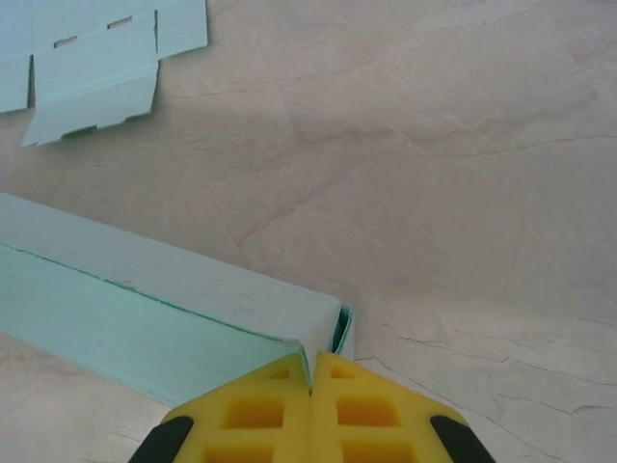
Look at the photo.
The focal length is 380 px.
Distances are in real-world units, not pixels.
The straight-line distance between the spot at pixel x=278, y=384 and the spot at pixel x=449, y=278 is 5.5 inches.
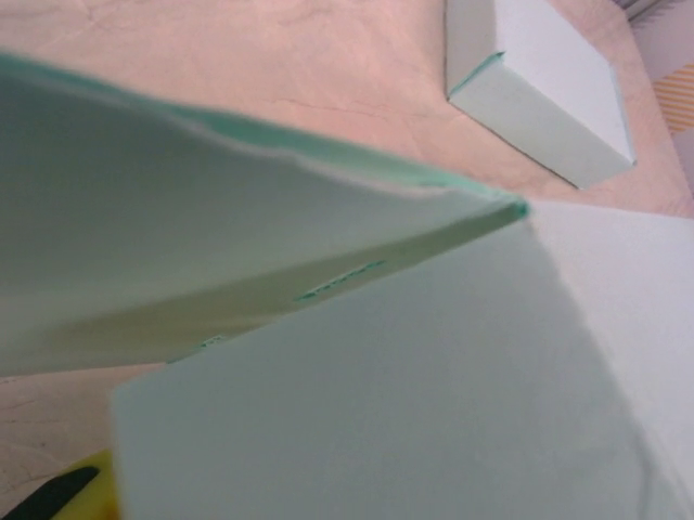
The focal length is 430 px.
The straight-line distance between the spot at pixel x=93, y=371 and the spot at pixel x=268, y=119 is 4.7 inches.
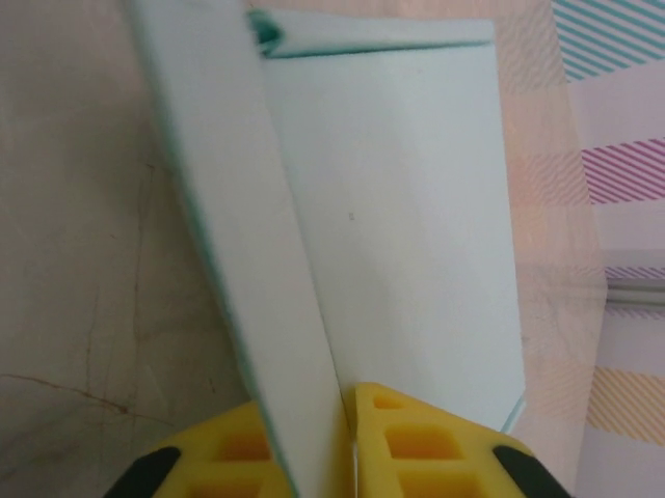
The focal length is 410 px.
The straight-line distance between the spot at pixel x=367, y=138 and the spot at pixel x=170, y=170 is 2.0 inches.
